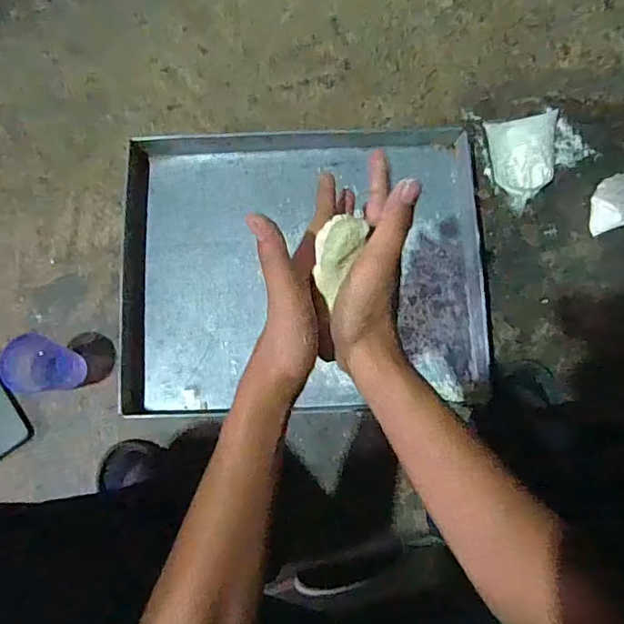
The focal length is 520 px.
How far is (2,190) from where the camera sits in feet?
2.691

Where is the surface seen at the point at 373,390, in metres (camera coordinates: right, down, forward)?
(0.044, 0.056, 0.370)

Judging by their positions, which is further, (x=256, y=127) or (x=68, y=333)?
(x=256, y=127)

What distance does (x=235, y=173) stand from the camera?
816mm

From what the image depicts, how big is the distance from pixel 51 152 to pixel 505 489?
32.22 inches

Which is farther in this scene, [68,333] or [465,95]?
[465,95]

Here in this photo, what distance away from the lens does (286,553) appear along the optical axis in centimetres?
72.2

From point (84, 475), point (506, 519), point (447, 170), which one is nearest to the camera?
point (506, 519)

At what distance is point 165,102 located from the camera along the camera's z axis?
85.1cm

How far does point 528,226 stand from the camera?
2.632 feet

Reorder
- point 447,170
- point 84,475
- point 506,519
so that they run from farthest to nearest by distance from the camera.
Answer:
point 447,170
point 84,475
point 506,519

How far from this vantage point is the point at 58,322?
76.9cm

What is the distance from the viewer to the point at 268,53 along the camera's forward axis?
0.873 metres

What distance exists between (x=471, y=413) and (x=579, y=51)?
0.654 meters

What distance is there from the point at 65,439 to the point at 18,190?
15.75 inches

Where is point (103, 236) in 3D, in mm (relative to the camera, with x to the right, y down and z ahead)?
(-324, -118, 801)

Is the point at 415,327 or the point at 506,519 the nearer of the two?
the point at 506,519

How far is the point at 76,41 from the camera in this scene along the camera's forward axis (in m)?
0.876

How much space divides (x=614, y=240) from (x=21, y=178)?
36.68 inches

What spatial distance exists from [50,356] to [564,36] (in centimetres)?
97.3

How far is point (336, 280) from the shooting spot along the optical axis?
361 millimetres

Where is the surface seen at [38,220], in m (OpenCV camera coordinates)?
(-0.430, -0.144, 0.810)

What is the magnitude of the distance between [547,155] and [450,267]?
0.223 metres
